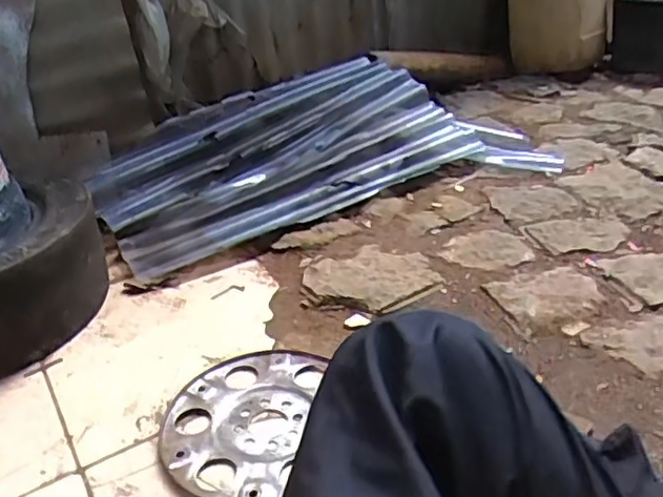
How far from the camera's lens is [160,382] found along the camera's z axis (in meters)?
0.912

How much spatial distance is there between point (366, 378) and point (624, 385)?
603 mm

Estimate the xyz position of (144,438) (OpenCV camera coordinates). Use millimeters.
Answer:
(-241, 245, 827)

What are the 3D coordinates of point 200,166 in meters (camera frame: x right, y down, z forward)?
(-0.272, -0.170, 1.332)

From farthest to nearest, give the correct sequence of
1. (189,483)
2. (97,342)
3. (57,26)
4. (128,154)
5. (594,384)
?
(128,154), (57,26), (97,342), (594,384), (189,483)

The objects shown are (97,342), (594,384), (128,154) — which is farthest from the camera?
(128,154)

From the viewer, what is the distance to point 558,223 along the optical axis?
117.6cm

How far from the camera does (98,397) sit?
0.894 meters

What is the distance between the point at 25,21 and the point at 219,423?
800 millimetres

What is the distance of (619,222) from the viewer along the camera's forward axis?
1.171 metres

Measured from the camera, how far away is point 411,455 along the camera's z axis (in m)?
0.335

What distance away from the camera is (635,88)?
1.659m

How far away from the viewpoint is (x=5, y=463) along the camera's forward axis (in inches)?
31.33

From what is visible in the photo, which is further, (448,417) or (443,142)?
(443,142)

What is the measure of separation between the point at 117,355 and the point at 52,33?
0.606 m

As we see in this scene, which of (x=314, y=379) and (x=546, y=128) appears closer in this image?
(x=314, y=379)

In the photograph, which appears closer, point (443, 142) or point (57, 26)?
point (57, 26)

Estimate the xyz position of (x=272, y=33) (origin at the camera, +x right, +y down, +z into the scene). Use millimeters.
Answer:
(-144, -525, 1570)

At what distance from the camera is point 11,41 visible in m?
1.138

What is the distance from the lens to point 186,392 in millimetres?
883

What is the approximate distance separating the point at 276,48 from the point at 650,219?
37.56 inches

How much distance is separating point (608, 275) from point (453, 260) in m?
0.251

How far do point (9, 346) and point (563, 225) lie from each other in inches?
36.84
